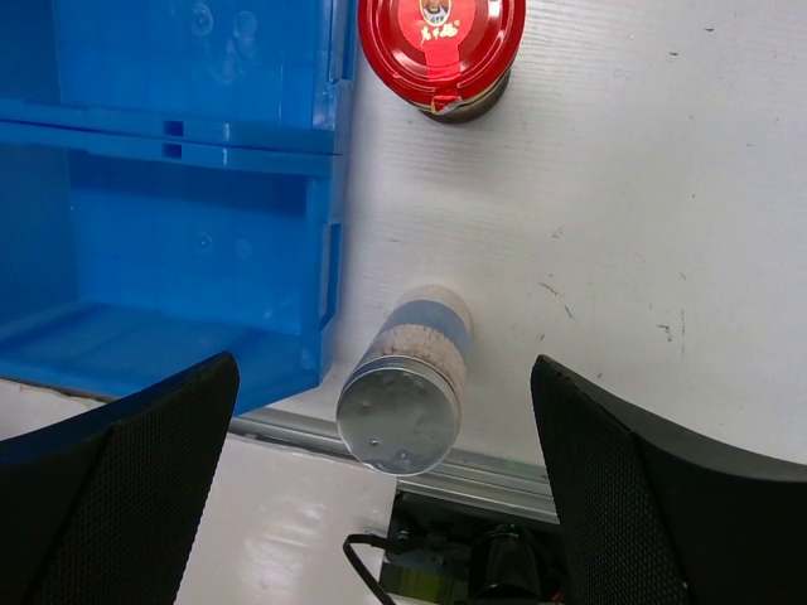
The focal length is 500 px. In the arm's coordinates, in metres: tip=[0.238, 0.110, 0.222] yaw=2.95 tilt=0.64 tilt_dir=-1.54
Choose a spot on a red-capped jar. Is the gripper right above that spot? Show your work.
Red-capped jar: at (444, 53)
Going straight down, the gripper lands at: (445, 256)
Gap right in the image: about 0.009 m
Gap up in the image: about 0.102 m
Image right, in the arm's axes = (cos(yaw), sin(yaw)) = (cos(2.95), sin(2.95)) = (-0.982, 0.190)
Image up, in the arm's axes = (-sin(yaw), cos(yaw)) = (-0.190, -0.982)
Move = gap right * image right + gap up * image up = 0.009 * (-0.982, 0.190) + 0.102 * (-0.190, -0.982) = (-0.028, -0.098) m
Goal = tip + move = (0.238, 0.110) + (-0.028, -0.098) = (0.210, 0.012) m
Distance to move = sqrt((-0.028)^2 + (-0.098)^2) = 0.102 m
Lined up (within 0.02 m)? 0.102 >= 0.02, so no
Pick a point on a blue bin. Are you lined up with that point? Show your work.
Blue bin: at (153, 257)
Going straight down, the gripper lands at: (445, 256)
Gap right in the image: about -0.229 m
Gap up in the image: about -0.007 m
Image right, in the arm's axes = (cos(yaw), sin(yaw)) = (cos(2.95), sin(2.95)) = (-0.982, 0.190)
Image up, in the arm's axes = (-sin(yaw), cos(yaw)) = (-0.190, -0.982)
Move = gap right * image right + gap up * image up = -0.229 * (-0.982, 0.190) + (-0.007) * (-0.190, -0.982) = (0.226, -0.037) m
Goal = tip + move = (0.238, 0.110) + (0.226, -0.037) = (0.464, 0.073) m
Distance to move = sqrt(0.226^2 + (-0.037)^2) = 0.229 m
Lined up (within 0.02 m)? 0.229 >= 0.02, so no
